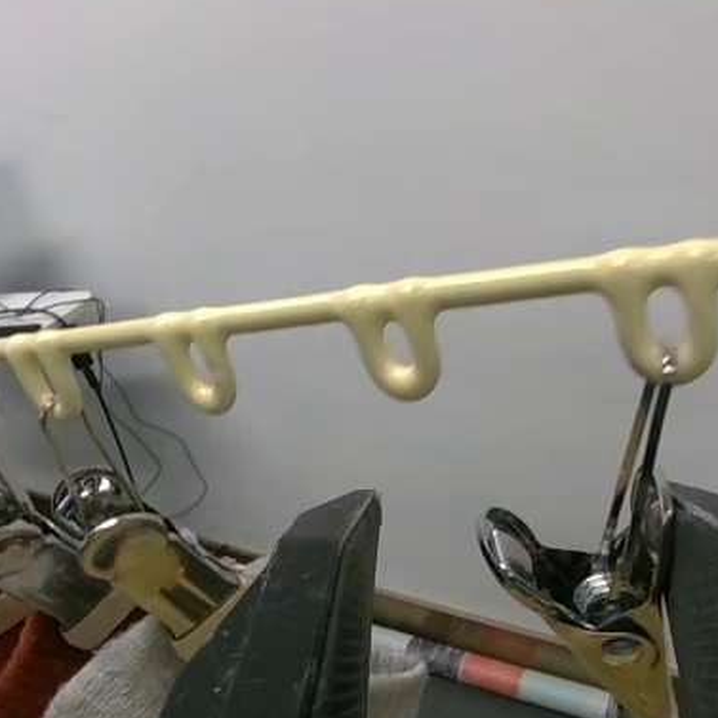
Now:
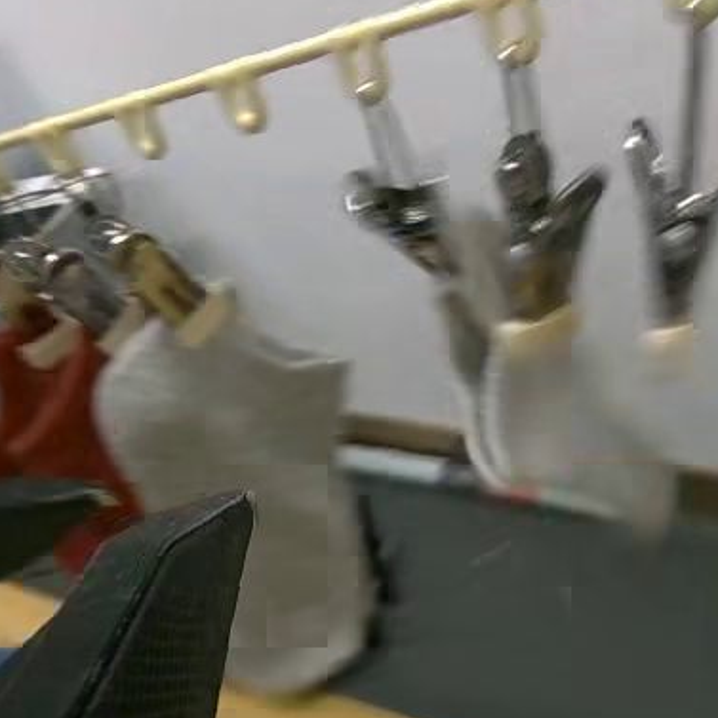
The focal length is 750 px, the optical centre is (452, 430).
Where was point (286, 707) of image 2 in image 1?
out of view
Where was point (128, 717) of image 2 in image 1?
on the gripper
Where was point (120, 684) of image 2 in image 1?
on the gripper
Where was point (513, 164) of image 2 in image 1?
moved
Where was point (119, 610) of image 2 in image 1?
on the gripper
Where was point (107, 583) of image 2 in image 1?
on the gripper
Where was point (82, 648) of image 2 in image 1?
on the gripper
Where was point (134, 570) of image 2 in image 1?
on the gripper
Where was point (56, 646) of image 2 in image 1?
on the gripper
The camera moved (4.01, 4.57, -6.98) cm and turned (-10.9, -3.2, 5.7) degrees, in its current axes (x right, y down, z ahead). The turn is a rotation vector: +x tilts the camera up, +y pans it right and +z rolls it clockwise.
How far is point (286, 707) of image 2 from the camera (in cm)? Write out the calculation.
Same point in image 1: out of view, so can't triangulate
Depth ≈ 34.6 cm
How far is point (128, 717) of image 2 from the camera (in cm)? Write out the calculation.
Same point in image 1: it moves with the camera, so can't triangulate
Depth ≈ 6.6 cm
